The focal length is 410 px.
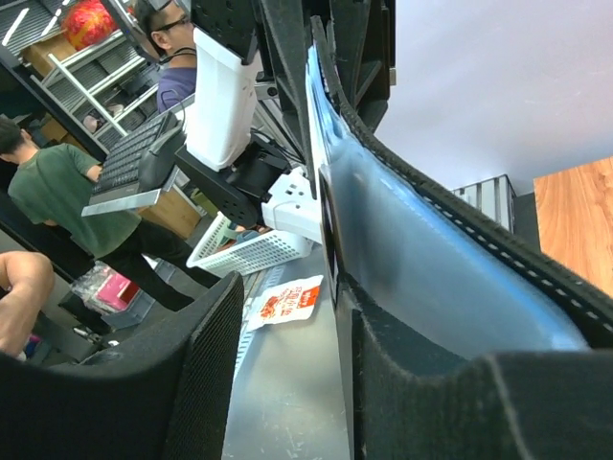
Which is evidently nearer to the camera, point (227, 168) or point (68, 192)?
point (227, 168)

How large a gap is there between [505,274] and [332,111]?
0.063m

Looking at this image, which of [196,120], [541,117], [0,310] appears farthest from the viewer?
[0,310]

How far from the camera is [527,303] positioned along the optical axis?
7.8 centimetres

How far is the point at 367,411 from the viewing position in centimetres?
7.4

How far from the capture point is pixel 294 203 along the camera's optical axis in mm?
475

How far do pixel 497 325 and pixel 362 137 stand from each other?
0.178 ft

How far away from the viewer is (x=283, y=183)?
487 mm

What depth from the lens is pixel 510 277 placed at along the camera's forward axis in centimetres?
8.1

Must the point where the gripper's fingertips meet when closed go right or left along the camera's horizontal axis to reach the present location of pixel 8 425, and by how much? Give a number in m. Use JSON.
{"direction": "left", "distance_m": 0.021}

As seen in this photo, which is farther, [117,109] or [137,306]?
[117,109]

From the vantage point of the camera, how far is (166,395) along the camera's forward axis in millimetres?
66

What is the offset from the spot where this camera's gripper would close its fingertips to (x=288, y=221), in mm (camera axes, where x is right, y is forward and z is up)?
(-15, 338, 28)

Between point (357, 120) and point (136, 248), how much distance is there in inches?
101.01

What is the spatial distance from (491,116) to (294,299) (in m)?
0.459

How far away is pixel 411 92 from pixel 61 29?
4.338 metres

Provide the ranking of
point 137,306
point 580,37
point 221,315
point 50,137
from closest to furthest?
point 221,315 < point 580,37 < point 137,306 < point 50,137

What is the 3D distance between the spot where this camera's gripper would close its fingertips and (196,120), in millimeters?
328

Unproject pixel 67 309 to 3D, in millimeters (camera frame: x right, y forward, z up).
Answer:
(-2082, 3568, -688)

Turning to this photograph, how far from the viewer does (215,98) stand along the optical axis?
387 millimetres

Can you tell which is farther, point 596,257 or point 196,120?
point 596,257

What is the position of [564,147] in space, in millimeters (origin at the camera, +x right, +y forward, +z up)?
(395, 625, 127)

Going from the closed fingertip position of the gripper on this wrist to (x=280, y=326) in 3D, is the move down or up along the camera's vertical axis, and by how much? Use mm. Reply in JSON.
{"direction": "down", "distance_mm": 157}

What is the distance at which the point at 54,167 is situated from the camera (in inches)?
78.89

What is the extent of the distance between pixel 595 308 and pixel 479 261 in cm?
2.1

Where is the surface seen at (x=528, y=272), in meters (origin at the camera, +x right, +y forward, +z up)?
(0.043, 0.079, -0.008)

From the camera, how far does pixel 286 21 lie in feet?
0.571
